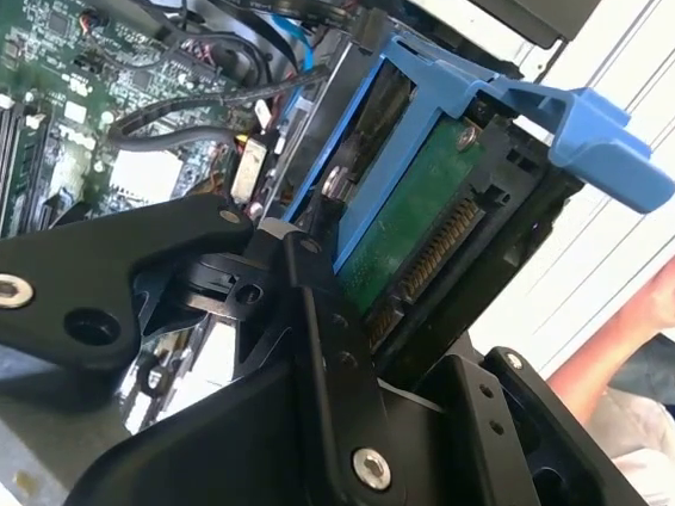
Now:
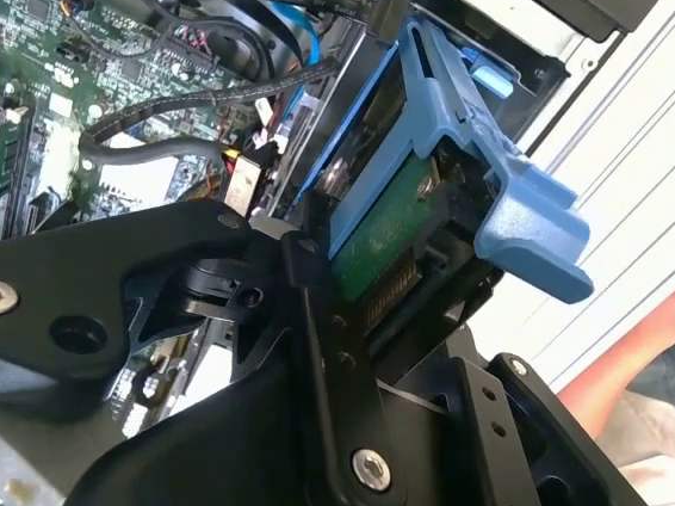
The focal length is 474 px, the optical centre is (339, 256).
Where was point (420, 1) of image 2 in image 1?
[396, 15]
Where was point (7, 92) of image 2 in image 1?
[27, 100]
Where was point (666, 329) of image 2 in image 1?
[643, 322]
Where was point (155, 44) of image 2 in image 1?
[164, 56]
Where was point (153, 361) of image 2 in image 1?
[156, 354]
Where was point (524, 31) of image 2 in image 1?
[483, 40]
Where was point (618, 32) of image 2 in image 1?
[560, 41]
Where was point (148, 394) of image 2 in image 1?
[152, 385]
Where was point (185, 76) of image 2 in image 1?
[190, 86]
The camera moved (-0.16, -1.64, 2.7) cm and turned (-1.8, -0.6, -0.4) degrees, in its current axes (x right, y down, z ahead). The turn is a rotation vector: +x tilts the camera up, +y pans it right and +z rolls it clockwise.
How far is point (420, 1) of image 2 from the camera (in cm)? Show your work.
Match in image 1: (396, 15)
Lens distortion: small
Corrected for the turn = (396, 15) rotated by (1.8, 0.6, 0.4) degrees = (404, -4)
Parallax in x = 404 − 420 = -16 px
Pixels from centre = 404 − 339 = 65 px
Depth = (focal length × move right − pixels from centre × move ahead) / parallax = (474 × (-0.16) − 65 × 2.7) / (-16) = (-75.84 − 175.5) / (-16) = -251.34 / (-16) = 15.7 cm
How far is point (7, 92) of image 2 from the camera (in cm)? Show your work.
Match in image 1: (27, 100)
Lens distortion: small
Corrected for the turn = (27, 100) rotated by (1.8, 0.6, 0.4) degrees = (32, 82)
Parallax in x = 32 − 7 = 25 px
Pixels from centre = 32 − 339 = -307 px
Depth = (focal length × move right − pixels from centre × move ahead) / parallax = (474 × (-0.16) − (-307) × 2.7) / 25 = (-75.84 − (-828.9)) / 25 = 753.06 / 25 = 30.1 cm
